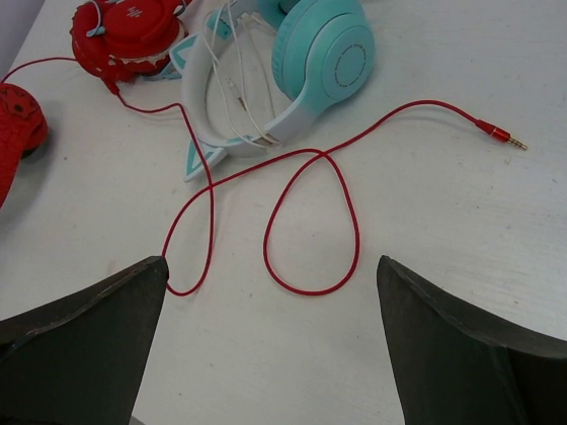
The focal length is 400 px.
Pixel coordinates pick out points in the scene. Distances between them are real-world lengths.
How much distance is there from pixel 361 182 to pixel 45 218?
394 millimetres

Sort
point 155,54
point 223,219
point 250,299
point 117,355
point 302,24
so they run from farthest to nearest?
point 155,54
point 223,219
point 250,299
point 302,24
point 117,355

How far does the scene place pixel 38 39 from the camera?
644 millimetres

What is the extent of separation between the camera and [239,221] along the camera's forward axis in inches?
14.15

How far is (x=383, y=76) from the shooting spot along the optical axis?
1.130ft

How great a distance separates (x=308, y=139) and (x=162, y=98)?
0.673 ft

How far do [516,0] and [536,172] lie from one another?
5.88 inches

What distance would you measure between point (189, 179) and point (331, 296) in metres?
0.171

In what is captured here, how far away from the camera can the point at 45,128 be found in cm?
50.7

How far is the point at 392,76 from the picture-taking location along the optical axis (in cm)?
34.1

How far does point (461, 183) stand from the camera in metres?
0.286

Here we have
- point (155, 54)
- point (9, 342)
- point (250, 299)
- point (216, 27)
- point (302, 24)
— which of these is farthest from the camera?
point (155, 54)

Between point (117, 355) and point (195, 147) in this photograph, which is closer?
point (117, 355)

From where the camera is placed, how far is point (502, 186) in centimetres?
27.3

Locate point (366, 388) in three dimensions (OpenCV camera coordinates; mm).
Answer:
(57, 121, 268)

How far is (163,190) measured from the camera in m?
0.413

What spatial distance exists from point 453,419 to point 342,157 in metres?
0.267

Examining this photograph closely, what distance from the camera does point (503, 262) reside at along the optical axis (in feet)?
0.844

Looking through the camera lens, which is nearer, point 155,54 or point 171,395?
point 171,395

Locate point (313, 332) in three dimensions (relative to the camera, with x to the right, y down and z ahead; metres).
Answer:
(0.023, 0.091, 0.297)

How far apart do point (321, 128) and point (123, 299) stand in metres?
0.276

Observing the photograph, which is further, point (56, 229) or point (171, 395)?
point (56, 229)

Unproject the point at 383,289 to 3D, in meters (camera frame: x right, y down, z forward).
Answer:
(0.037, 0.028, 0.144)
